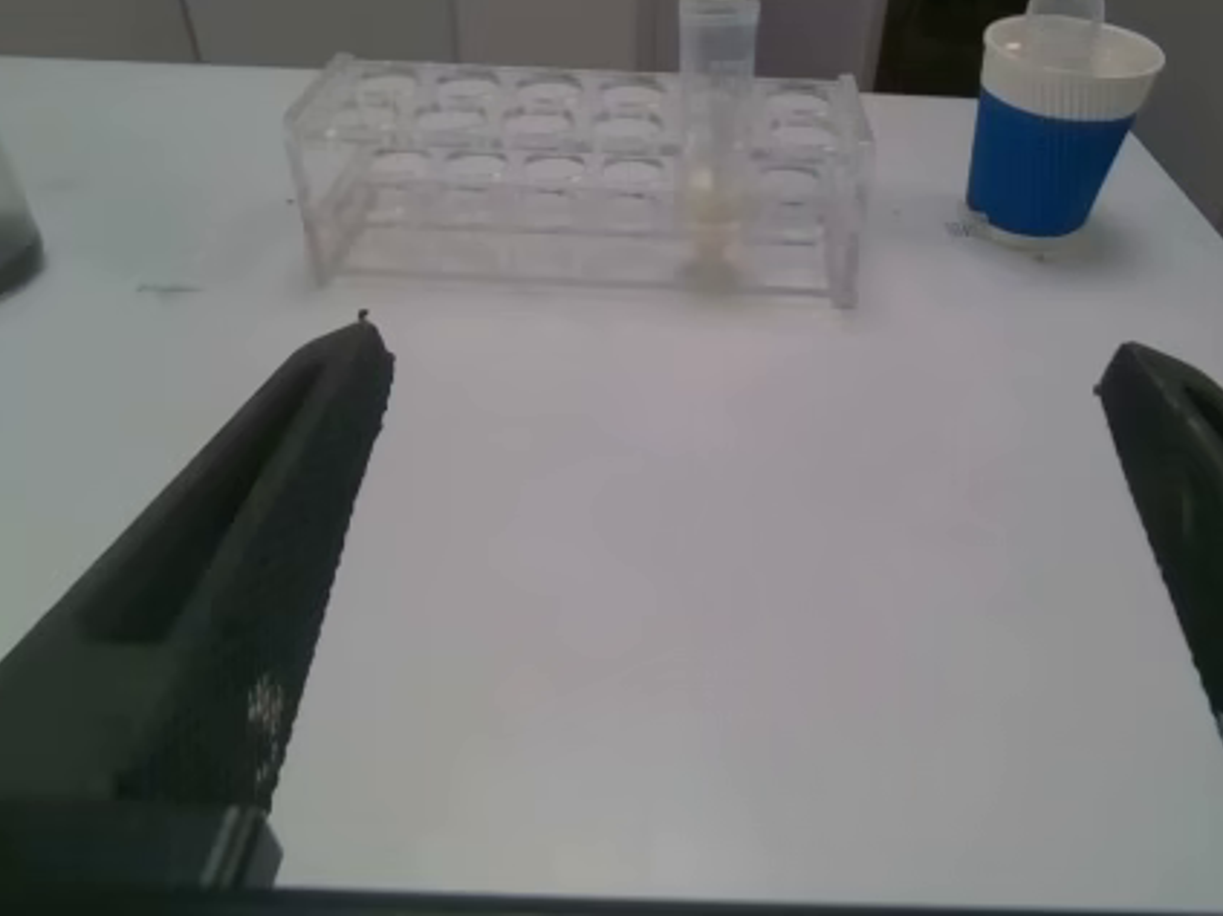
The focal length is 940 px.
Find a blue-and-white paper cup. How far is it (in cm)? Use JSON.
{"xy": [1062, 96], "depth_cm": 40.4}
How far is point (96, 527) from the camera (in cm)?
30.4
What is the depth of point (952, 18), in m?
2.785
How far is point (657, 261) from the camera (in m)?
0.422
